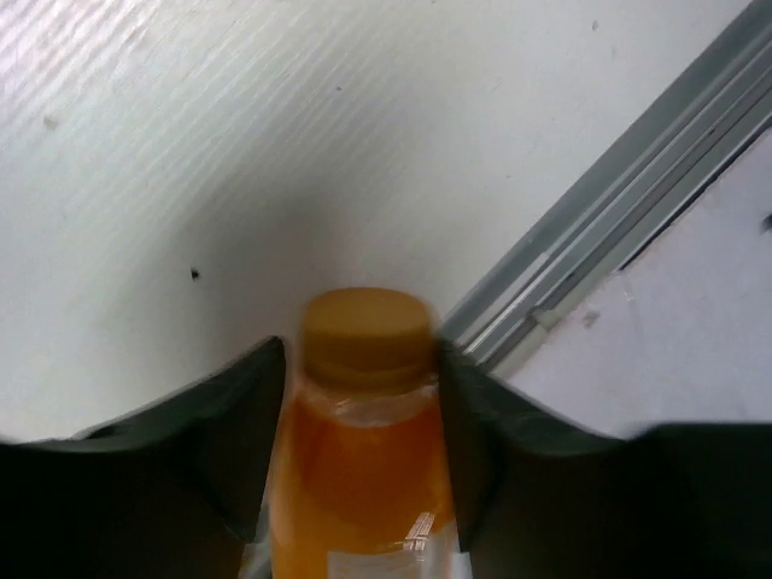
L/R offset to the bottle at pixel 360,485 from the tips? Reply in plain English. Close to 1 mm right.
